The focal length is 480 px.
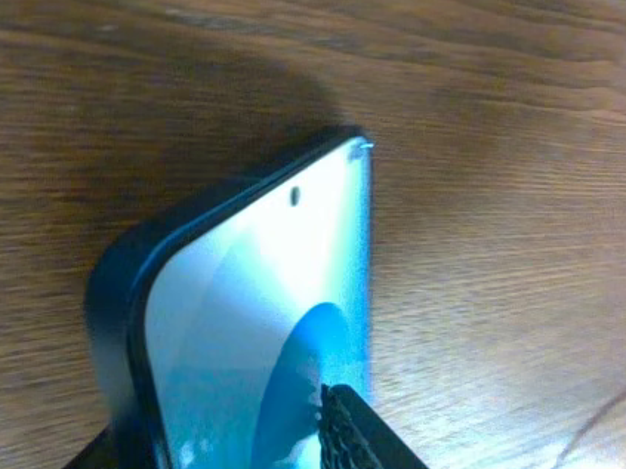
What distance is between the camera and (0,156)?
73mm

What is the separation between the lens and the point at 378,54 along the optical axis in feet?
0.363

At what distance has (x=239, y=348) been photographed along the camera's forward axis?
0.249 ft

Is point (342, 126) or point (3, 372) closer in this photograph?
point (3, 372)

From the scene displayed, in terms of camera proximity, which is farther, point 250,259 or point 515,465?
point 515,465

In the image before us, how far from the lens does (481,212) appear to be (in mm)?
150

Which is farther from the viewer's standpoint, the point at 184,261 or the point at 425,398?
the point at 425,398

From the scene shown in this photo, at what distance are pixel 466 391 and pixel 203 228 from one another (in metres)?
0.140

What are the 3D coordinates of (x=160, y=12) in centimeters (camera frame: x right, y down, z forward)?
(-2.6, -3.9, 8.1)

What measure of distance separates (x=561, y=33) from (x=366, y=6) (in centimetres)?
7.3

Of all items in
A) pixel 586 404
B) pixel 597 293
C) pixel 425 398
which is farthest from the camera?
pixel 586 404

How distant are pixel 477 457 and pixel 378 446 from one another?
5.87 inches

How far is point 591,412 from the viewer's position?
0.248 metres

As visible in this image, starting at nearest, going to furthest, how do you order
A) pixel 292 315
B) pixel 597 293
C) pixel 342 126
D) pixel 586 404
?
1. pixel 292 315
2. pixel 342 126
3. pixel 597 293
4. pixel 586 404

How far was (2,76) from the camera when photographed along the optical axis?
7.0 cm

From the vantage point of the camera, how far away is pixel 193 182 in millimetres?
93

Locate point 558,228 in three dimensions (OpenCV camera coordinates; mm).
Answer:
(85, -2, 177)

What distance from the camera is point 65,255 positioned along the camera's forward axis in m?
0.083

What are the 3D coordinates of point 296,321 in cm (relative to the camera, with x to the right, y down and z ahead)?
(-0.3, 1.6, 9.0)

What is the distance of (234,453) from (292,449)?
0.062 ft

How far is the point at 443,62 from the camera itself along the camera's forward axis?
4.83 inches

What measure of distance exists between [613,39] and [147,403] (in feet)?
0.574

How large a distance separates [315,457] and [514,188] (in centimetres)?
10.2
